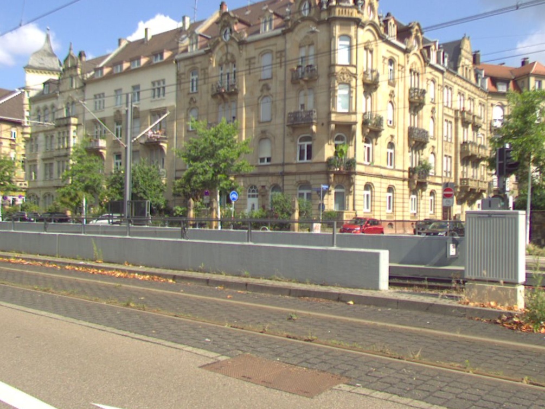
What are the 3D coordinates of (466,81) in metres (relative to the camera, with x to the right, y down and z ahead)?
(22.02, -13.53, 61.27)

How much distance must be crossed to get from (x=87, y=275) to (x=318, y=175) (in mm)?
31006

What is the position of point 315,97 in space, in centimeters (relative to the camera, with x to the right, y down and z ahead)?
(335, -811, 4232)

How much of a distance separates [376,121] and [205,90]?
53.7ft

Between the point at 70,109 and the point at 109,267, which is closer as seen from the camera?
the point at 109,267

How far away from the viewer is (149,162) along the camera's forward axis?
55290 mm

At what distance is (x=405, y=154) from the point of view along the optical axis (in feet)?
160

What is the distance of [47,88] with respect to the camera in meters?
68.1

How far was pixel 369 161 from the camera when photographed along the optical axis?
4407 cm

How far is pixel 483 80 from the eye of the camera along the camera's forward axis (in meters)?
67.0

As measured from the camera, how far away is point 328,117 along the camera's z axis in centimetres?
4155

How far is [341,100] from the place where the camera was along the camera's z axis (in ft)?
137

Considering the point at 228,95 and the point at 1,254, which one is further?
the point at 228,95

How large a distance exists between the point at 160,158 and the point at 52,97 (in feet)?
73.1

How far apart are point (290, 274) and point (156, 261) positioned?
3841mm

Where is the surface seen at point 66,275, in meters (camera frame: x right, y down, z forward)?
(-4.47, 1.50, 11.75)

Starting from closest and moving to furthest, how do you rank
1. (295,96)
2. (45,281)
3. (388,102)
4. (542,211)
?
(45,281), (542,211), (295,96), (388,102)

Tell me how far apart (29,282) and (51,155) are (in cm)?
6169

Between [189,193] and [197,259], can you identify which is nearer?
[197,259]

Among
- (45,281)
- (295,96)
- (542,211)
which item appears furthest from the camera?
(295,96)

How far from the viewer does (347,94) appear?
41.2 m

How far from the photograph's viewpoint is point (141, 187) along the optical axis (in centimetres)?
4592

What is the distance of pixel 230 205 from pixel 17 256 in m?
26.7
